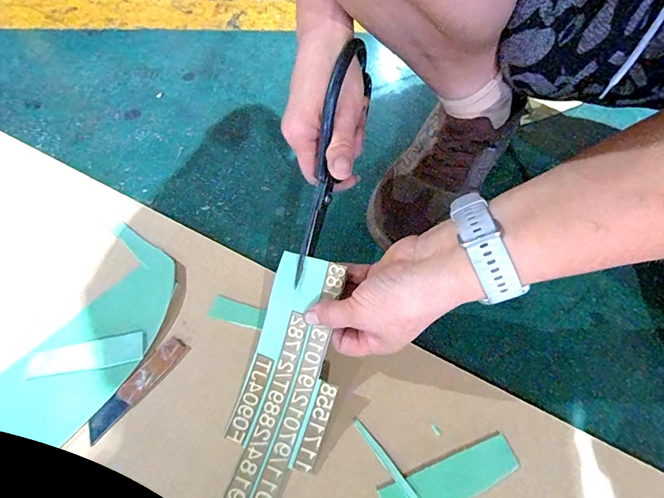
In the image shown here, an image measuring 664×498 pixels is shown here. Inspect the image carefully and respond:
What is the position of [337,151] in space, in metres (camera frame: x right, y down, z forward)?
(0.004, -0.070, 0.274)

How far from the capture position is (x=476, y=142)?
0.385 meters

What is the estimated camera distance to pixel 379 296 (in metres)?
0.246

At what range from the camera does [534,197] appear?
0.222 metres

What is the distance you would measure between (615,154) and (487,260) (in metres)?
0.085

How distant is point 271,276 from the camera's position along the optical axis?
0.376m

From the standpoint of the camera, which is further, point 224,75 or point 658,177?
point 224,75

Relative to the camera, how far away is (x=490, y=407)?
32.1cm

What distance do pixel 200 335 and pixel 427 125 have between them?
32.5 cm

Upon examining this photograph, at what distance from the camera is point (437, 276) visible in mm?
231

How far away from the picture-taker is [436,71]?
31.5cm

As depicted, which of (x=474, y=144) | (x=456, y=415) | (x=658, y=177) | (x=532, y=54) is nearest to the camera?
(x=658, y=177)

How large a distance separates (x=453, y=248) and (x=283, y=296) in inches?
5.64

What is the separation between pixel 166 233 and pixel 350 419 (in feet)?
0.852

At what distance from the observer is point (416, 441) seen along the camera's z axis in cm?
30.4

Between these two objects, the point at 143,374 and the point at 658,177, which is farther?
the point at 143,374

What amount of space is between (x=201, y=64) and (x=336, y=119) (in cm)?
39.5

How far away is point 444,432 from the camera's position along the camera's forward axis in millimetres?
308

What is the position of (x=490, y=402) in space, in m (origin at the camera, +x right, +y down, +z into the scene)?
(0.134, 0.130, 0.324)

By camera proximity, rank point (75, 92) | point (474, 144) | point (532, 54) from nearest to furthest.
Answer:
point (532, 54) → point (474, 144) → point (75, 92)

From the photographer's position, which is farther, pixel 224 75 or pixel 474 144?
pixel 224 75

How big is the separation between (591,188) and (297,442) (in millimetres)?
259

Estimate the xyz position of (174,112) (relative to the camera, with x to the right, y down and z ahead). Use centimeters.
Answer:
(-21.0, -18.2, 51.0)
